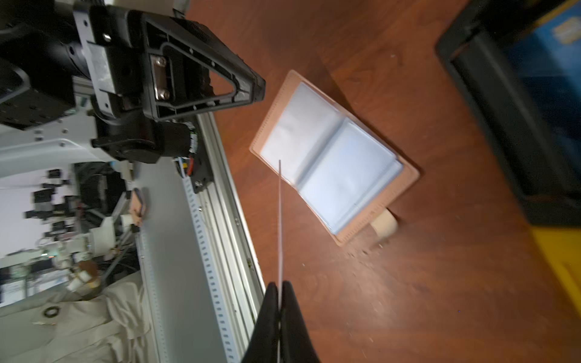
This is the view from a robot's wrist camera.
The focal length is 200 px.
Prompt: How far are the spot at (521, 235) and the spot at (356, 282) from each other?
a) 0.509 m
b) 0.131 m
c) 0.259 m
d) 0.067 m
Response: b) 0.131 m

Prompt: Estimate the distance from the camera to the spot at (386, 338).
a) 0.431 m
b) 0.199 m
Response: b) 0.199 m

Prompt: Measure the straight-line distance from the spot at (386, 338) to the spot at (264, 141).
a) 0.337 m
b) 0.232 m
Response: b) 0.232 m

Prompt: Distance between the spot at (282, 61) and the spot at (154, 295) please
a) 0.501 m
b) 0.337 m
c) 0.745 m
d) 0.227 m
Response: c) 0.745 m

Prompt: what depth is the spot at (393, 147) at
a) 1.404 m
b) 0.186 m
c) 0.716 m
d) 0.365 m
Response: b) 0.186 m

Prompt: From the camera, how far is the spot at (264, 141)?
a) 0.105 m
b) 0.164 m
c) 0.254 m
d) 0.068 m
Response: c) 0.254 m

